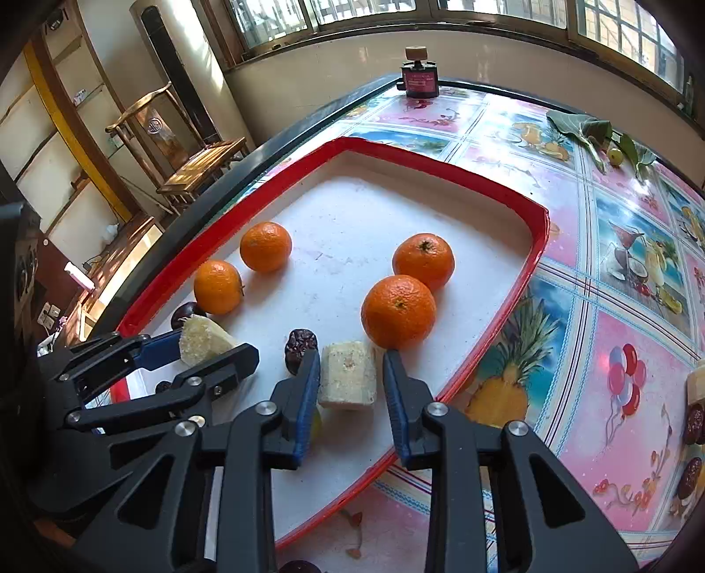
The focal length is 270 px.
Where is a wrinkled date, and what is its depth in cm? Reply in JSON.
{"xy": [302, 341], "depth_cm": 13.1}
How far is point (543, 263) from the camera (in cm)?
14.0
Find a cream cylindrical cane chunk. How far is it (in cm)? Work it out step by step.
Pixel: (348, 374)
Edge pixels: (347, 342), (347, 409)
Size in pixels = 409 - 342 = 67 px
True size ≈ 2.9 cm
Distance from the camera = focal length · true size / size in pixels = 270 · 2.9 / 67 = 11.7 cm
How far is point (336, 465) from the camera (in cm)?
10.8
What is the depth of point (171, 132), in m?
1.01
